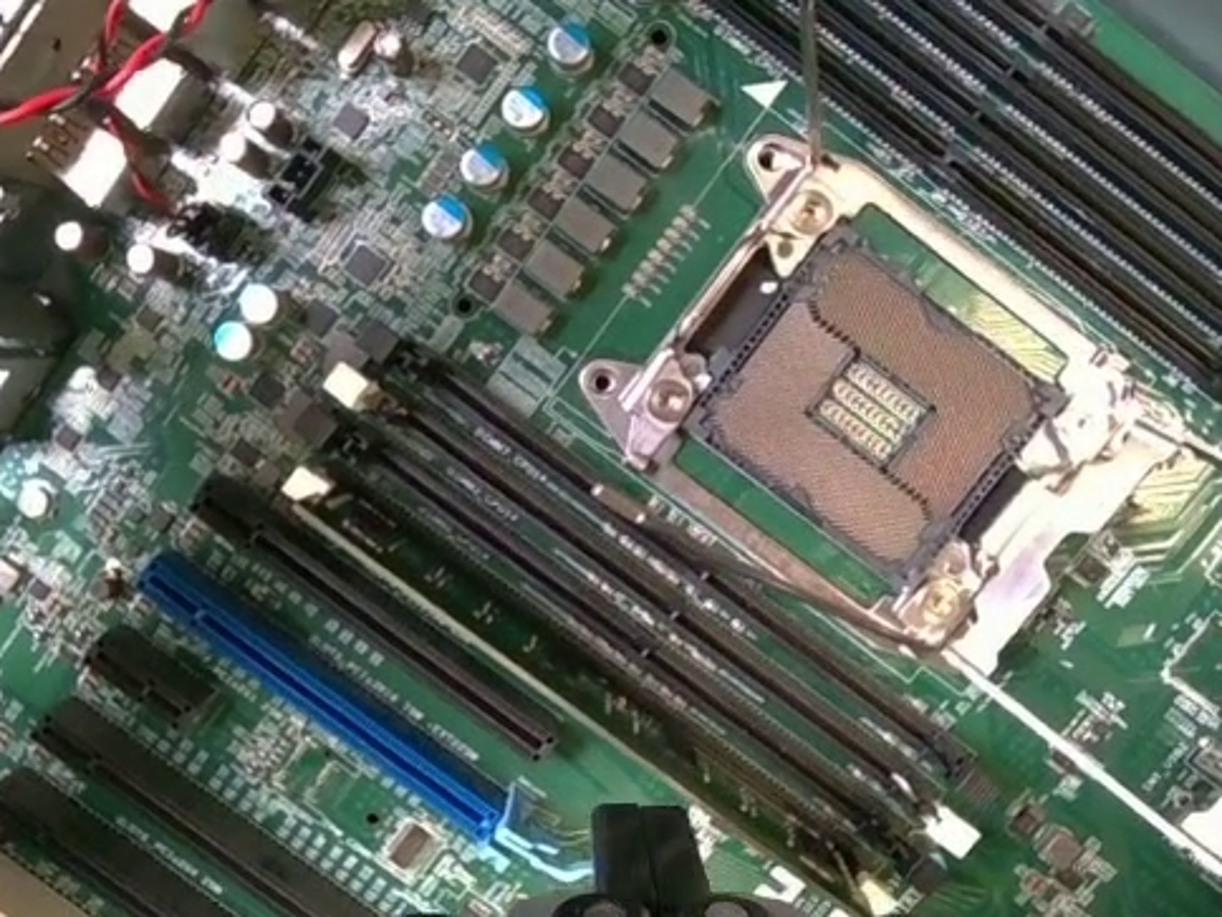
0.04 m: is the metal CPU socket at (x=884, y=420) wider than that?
Yes.
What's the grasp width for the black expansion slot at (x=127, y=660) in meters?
Around 0.013 m.
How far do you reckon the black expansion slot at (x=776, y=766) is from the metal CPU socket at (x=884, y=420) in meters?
Around 0.077 m.
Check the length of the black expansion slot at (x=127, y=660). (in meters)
Around 0.026 m.
